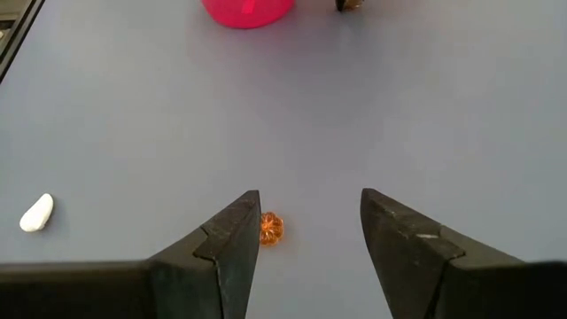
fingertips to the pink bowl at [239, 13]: Left: 5.0 centimeters, up: 9.0 centimeters, forward: 21.3 centimeters
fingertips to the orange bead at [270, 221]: Left: 1.7 centimeters, down: 5.6 centimeters, forward: 7.7 centimeters
